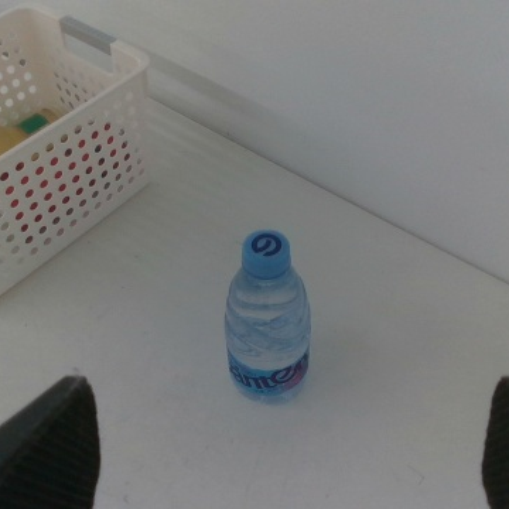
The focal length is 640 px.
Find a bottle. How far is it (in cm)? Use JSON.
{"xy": [267, 310], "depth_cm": 41.7}
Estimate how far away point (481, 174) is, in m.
0.532
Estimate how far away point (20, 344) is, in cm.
54.5
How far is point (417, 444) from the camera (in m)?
0.484
